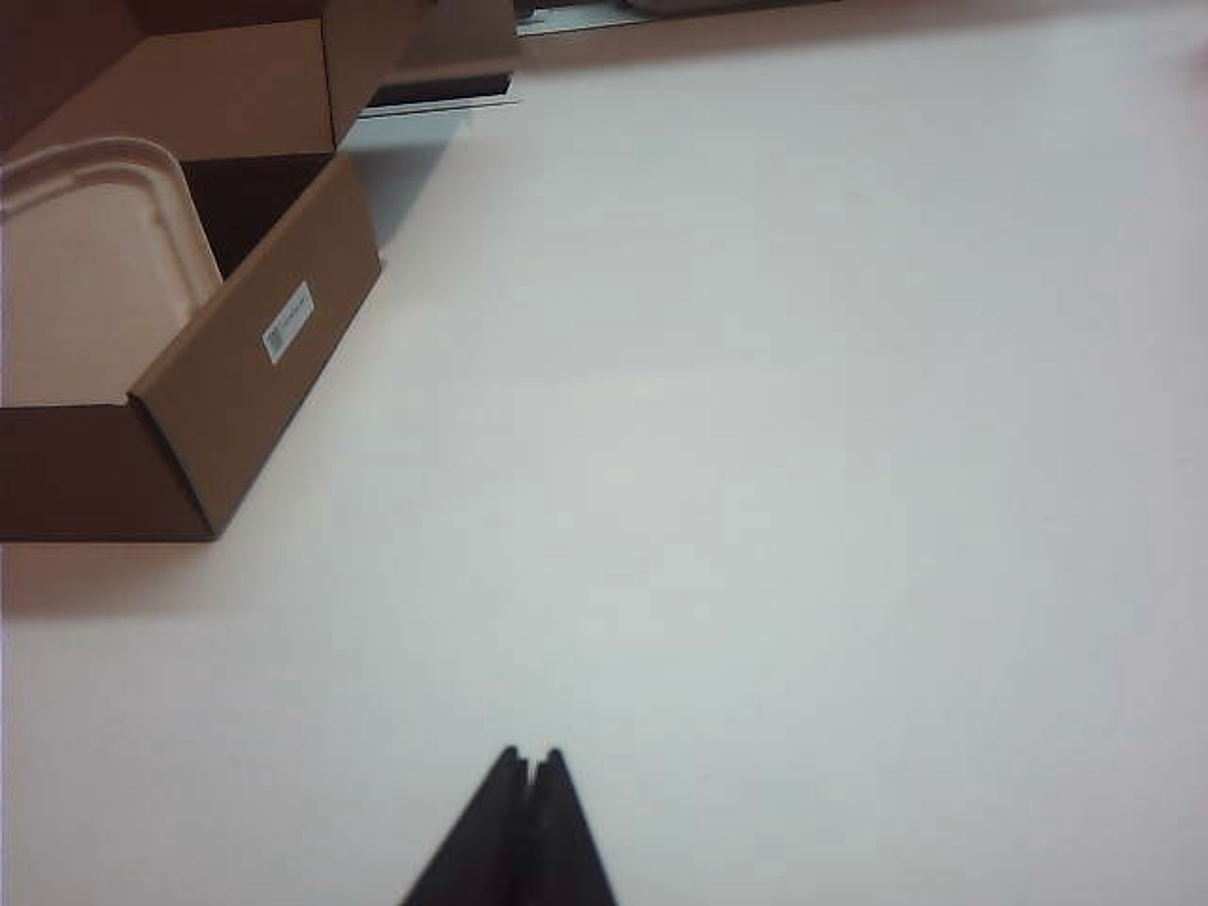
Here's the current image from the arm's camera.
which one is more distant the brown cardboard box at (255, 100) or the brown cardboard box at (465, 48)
My answer is the brown cardboard box at (465, 48).
